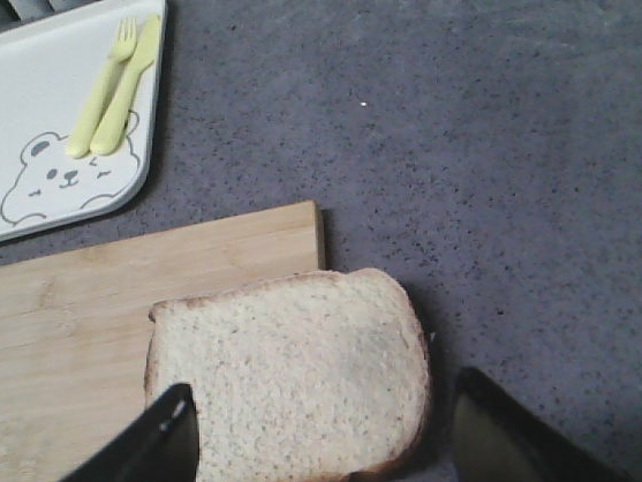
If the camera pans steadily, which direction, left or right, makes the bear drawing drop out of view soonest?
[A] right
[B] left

[A]

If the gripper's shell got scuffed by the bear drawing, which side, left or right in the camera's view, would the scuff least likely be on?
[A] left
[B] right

[B]

